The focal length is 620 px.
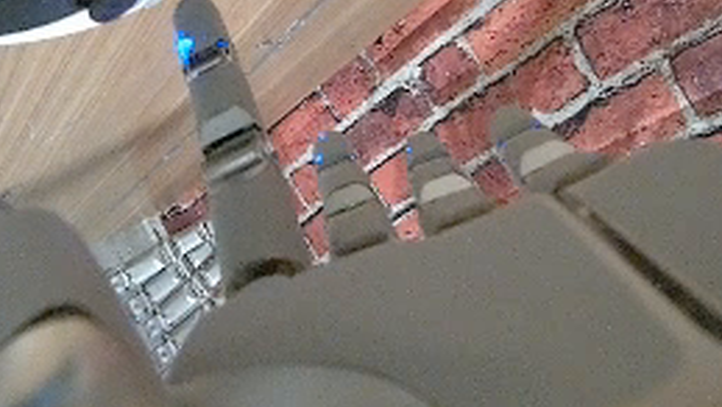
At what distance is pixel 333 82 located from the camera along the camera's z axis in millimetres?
912

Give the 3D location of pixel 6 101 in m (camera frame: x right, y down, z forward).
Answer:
(-0.204, -0.053, 0.330)

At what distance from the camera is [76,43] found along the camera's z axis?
315mm

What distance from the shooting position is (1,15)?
0.183 meters

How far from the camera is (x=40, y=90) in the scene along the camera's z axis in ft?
1.123

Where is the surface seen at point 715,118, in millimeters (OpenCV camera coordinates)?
(301, -73, 576)

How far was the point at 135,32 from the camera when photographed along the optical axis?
1.134ft

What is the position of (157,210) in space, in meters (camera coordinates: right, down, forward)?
(-0.379, 0.009, 1.117)

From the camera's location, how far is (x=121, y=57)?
36.6 cm

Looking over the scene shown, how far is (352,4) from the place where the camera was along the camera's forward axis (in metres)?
0.568

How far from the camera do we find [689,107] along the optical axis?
0.587 m

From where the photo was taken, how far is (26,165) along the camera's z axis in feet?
1.487
